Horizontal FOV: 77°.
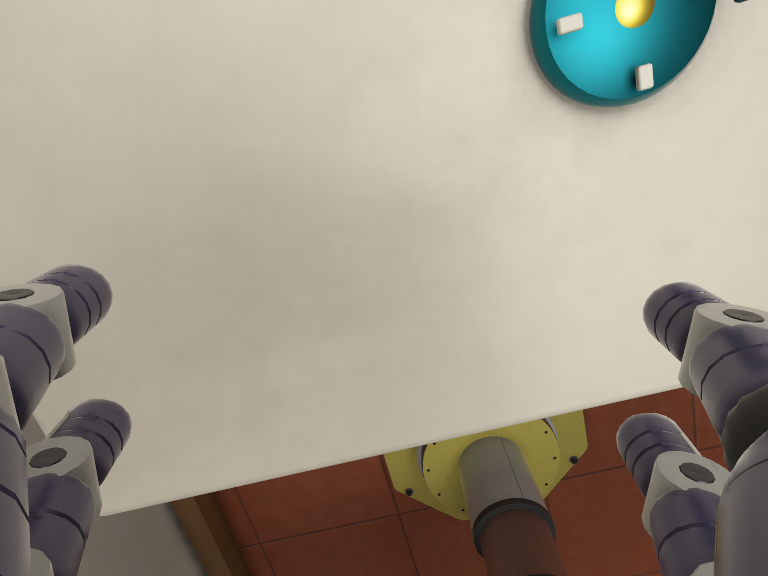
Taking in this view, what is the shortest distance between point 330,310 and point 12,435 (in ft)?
1.063

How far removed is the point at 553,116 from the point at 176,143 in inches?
11.37

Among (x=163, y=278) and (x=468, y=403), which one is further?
(x=468, y=403)

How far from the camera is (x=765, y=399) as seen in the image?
105 mm

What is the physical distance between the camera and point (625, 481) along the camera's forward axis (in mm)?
1447

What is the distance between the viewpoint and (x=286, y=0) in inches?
13.34

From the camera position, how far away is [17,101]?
14.15 inches

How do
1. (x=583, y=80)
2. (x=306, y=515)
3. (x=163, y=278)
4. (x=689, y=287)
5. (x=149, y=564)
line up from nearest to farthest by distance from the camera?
(x=689, y=287), (x=583, y=80), (x=163, y=278), (x=149, y=564), (x=306, y=515)

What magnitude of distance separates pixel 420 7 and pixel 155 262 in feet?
0.938

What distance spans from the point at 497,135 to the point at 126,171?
0.290m

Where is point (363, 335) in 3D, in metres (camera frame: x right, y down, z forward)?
(-0.018, 0.042, 0.425)

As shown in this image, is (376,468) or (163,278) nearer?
(163,278)

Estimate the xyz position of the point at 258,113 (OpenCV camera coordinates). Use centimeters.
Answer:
(-9.5, -13.2, 36.3)

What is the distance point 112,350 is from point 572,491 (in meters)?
1.426

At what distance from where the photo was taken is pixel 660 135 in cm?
37.1

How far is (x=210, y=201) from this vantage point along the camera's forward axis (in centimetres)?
38.5

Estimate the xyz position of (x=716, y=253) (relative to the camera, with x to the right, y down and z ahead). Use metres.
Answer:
(0.278, -0.029, 0.402)

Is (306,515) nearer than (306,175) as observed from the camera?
No

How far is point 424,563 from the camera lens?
1.550 m

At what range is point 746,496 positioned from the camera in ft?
0.263

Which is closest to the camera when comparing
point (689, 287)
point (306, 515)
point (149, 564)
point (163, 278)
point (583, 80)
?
point (689, 287)

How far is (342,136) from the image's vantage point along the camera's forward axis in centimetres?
36.9

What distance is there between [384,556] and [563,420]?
2.394 feet
